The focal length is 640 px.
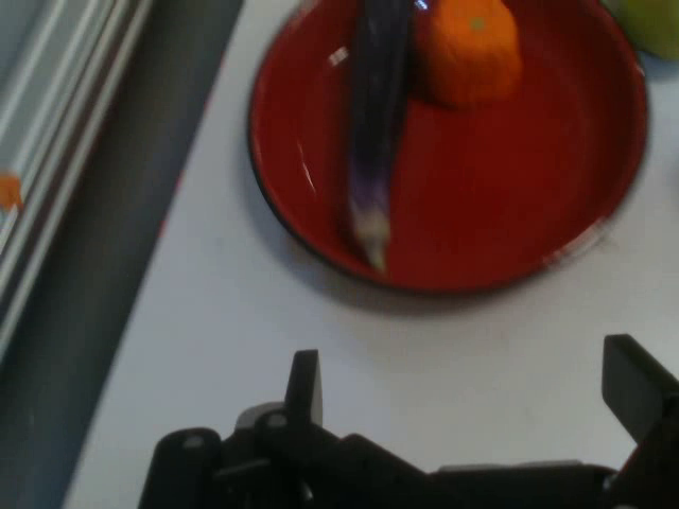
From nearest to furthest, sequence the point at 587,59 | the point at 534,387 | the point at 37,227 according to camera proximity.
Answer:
the point at 534,387, the point at 587,59, the point at 37,227

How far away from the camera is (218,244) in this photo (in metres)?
0.415

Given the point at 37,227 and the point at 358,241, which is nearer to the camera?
the point at 358,241

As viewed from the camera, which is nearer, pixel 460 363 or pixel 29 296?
pixel 460 363

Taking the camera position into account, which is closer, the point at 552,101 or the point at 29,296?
the point at 552,101

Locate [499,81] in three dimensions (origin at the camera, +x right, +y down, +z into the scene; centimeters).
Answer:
(9.8, -10.7, 40.0)

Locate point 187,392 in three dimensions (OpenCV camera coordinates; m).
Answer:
(-0.091, 0.083, 0.385)

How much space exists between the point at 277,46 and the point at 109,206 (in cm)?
24.2

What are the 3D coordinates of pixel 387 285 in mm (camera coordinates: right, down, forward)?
(27, 18, 366)

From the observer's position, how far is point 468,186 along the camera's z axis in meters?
0.402

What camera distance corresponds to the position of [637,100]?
376mm

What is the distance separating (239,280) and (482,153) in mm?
174

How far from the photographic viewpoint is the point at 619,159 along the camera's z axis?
1.230ft

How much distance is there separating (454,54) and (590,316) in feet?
0.567

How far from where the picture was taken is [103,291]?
494mm

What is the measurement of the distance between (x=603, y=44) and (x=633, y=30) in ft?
0.087

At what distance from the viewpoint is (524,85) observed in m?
0.421

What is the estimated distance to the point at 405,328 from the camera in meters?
0.380

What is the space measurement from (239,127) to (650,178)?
26.6cm

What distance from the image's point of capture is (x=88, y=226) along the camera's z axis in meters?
0.542

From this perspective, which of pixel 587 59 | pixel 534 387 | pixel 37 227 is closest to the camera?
pixel 534 387

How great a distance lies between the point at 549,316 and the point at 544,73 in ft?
0.529

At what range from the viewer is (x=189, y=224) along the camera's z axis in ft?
1.388
